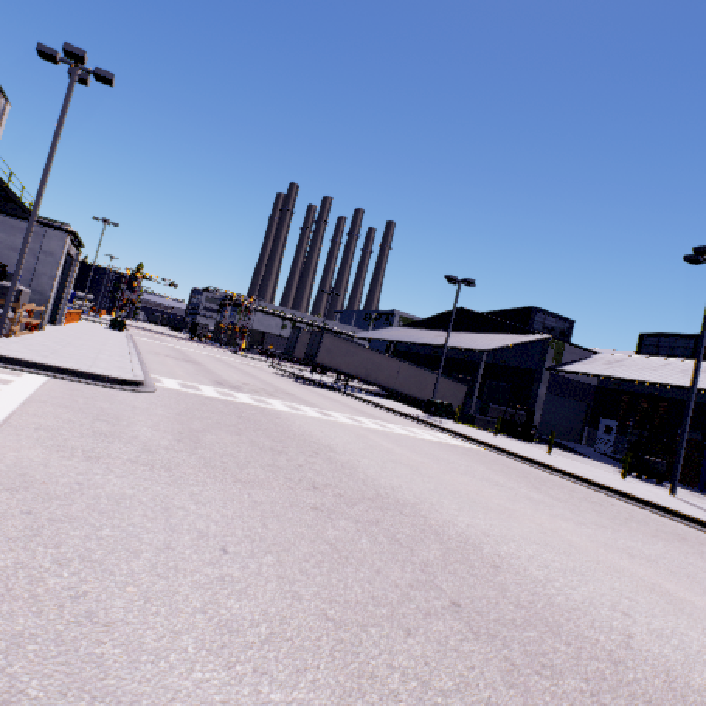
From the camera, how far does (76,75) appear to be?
16.4m

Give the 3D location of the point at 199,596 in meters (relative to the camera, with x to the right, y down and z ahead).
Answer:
(-1.27, 2.00, 4.13)

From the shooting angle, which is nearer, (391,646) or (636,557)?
(391,646)

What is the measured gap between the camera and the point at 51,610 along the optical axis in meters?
3.43

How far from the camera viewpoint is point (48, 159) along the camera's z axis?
53.4 feet

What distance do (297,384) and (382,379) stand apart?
354 inches

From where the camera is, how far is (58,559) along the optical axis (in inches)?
161

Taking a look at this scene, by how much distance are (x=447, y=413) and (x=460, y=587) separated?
94.2 ft

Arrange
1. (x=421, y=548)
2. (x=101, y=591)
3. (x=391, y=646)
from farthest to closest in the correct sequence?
(x=421, y=548) → (x=391, y=646) → (x=101, y=591)

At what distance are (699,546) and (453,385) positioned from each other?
3385cm

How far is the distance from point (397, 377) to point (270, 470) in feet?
115

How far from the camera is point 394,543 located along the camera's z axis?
6735 millimetres

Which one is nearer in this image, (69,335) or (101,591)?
(101,591)

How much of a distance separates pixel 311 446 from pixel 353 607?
7819mm

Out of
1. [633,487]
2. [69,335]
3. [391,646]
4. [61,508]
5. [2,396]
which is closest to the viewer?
[391,646]

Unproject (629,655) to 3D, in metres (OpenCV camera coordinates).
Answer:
(2.74, 3.01, 5.24)

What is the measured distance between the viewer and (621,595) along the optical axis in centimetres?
711

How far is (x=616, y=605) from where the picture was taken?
21.7 feet

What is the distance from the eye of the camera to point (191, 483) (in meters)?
7.02

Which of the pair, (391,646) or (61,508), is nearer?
(391,646)

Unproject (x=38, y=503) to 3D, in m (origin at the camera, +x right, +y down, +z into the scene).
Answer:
(-3.25, 1.55, 5.04)

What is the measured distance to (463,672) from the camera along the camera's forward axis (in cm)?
409

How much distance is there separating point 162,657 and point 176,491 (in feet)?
11.2
